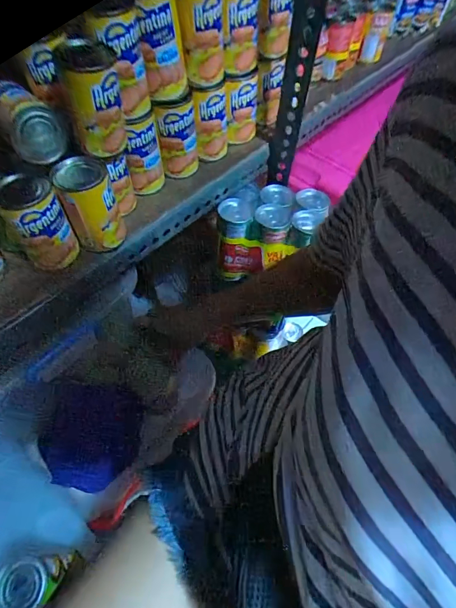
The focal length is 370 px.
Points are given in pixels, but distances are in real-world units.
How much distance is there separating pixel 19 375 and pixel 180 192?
0.356 metres

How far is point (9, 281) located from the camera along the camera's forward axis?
19.53 inches

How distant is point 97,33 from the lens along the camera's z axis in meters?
0.332

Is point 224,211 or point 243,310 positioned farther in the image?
point 243,310

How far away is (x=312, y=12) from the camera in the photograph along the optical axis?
15.29 inches

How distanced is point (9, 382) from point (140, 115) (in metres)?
0.412

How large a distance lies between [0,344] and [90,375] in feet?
0.442

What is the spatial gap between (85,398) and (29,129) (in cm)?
39.9

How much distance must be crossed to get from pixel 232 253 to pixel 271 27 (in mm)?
295

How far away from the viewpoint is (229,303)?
2.009ft

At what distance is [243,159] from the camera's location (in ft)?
1.726

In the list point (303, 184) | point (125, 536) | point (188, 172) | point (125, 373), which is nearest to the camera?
point (125, 536)

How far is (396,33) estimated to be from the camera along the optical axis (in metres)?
0.725

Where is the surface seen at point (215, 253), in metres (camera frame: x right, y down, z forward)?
(-0.019, -0.076, 0.544)

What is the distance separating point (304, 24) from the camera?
0.401 meters

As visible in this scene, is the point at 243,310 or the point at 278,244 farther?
the point at 243,310

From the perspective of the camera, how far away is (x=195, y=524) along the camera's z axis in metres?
0.345

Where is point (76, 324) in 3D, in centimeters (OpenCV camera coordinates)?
(-23.3, 3.2, 56.1)

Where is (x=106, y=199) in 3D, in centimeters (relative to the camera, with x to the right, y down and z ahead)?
(-12.1, -10.5, 36.4)

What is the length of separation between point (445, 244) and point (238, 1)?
431mm

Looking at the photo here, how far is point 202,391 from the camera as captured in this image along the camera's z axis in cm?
63.8

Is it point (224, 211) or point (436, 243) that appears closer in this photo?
point (436, 243)

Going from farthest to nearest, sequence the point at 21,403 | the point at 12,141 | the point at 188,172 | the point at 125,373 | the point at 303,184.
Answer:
the point at 303,184 → the point at 125,373 → the point at 21,403 → the point at 188,172 → the point at 12,141
